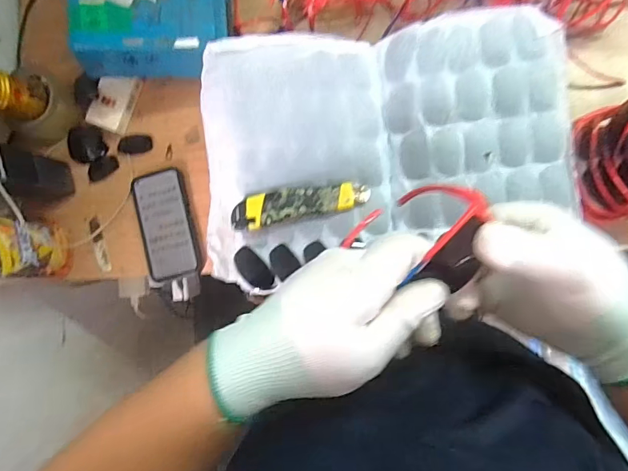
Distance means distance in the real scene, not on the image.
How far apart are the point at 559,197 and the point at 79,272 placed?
666 mm

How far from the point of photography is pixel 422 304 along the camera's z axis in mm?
237

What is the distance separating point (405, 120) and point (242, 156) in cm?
19.6

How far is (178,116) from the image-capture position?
0.642m

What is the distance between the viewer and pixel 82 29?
20.49 inches

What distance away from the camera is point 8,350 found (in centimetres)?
64.3

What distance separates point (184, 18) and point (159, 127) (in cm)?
17.0

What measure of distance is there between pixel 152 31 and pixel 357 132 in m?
0.291

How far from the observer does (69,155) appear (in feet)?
2.195

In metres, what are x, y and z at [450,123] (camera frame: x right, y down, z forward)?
(0.154, -0.127, 0.475)

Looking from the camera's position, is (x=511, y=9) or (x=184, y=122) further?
(x=184, y=122)

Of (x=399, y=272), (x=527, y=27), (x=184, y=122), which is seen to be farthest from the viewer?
(x=184, y=122)

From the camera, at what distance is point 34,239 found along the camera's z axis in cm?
58.2

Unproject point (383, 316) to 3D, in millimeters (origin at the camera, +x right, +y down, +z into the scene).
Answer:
(39, 45, 233)

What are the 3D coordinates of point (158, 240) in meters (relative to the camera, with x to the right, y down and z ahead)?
(-0.232, 0.007, 0.628)

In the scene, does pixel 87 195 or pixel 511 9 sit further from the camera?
pixel 87 195

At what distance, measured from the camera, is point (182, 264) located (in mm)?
623

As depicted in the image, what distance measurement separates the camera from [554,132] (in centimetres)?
46.2

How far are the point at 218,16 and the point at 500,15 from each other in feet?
1.139

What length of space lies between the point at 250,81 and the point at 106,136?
30.7 centimetres

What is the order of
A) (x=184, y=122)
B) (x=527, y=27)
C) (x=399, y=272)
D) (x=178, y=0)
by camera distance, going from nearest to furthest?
(x=399, y=272) < (x=527, y=27) < (x=178, y=0) < (x=184, y=122)

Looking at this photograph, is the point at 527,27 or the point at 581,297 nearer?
the point at 581,297

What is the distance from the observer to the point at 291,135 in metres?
0.500
